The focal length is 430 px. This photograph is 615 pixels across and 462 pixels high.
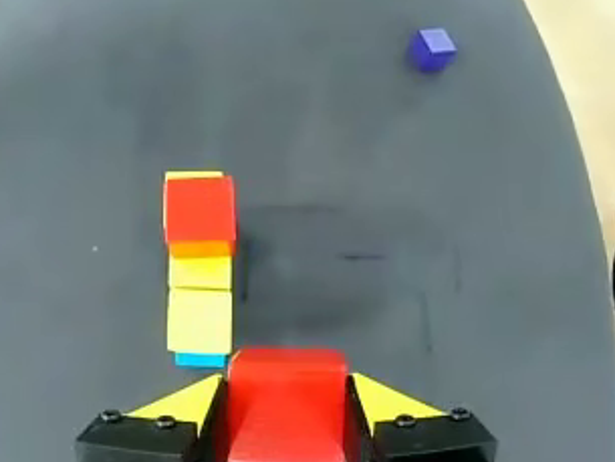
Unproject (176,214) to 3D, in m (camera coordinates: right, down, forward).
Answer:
(-0.056, -0.007, 0.178)

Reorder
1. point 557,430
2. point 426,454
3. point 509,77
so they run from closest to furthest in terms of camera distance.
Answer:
point 426,454 < point 557,430 < point 509,77

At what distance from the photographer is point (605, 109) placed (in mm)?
1482

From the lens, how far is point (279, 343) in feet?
0.925

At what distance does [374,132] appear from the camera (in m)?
0.346

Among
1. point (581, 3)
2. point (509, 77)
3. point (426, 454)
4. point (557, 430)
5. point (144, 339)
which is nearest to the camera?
point (426, 454)

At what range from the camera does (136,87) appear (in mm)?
324

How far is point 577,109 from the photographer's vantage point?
4.735 ft

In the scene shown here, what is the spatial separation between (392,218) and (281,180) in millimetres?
90

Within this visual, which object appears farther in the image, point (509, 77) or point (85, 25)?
point (509, 77)

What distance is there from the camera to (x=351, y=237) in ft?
1.031

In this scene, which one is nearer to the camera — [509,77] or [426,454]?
[426,454]

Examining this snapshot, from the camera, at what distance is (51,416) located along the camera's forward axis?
237 mm

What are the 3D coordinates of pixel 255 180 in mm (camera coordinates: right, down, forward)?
(-39, -38, 316)

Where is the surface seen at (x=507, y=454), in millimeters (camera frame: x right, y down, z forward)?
(159, 178, 279)

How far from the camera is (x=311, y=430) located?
100 mm

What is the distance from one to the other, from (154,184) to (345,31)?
0.759 ft

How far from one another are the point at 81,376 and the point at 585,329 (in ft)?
1.360

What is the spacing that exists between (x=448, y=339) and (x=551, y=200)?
17.6 centimetres

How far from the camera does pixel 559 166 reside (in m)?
0.372

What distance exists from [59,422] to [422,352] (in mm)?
265

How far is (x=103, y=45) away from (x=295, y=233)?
0.813 feet
